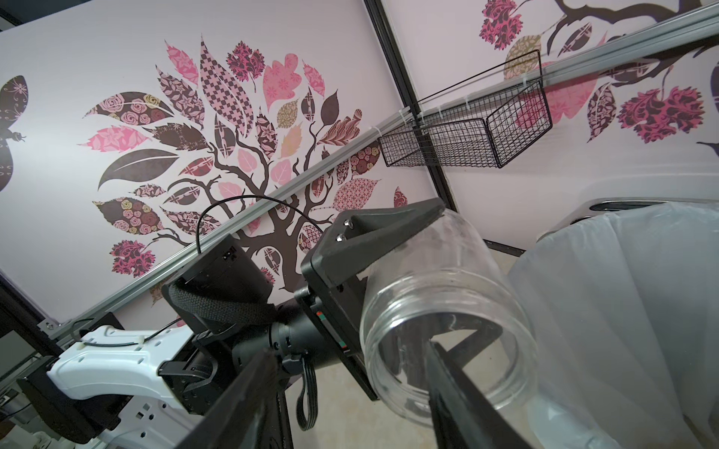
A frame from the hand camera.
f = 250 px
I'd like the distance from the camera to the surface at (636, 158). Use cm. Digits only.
42.7

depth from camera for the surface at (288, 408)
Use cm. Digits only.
63.4

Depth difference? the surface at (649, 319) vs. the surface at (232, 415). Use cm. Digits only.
22.2

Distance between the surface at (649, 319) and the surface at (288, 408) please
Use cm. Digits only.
69.6

